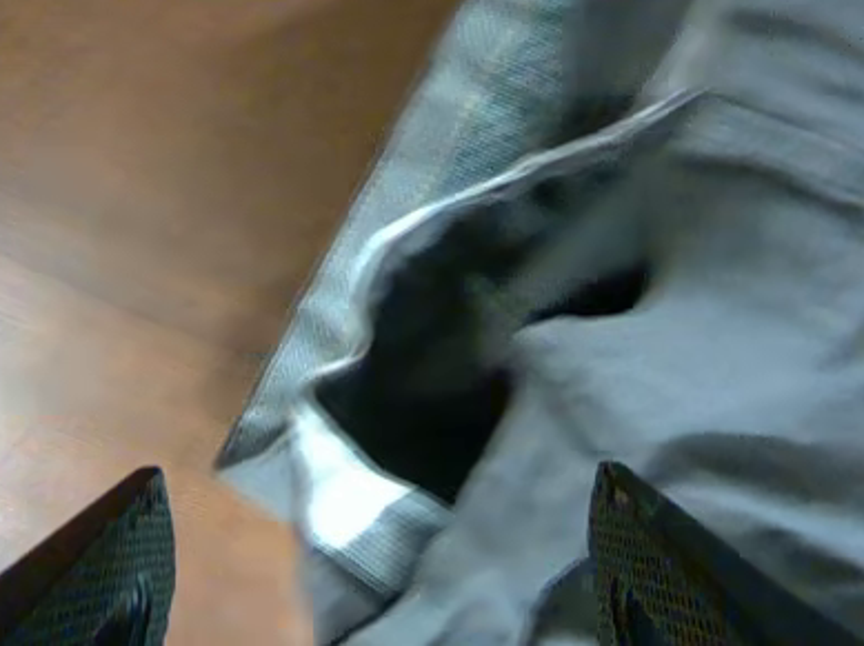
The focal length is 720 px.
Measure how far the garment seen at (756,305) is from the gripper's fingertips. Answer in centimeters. 13.8cm
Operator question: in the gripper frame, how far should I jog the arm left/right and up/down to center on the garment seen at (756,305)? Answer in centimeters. right 9.8cm, down 2.5cm
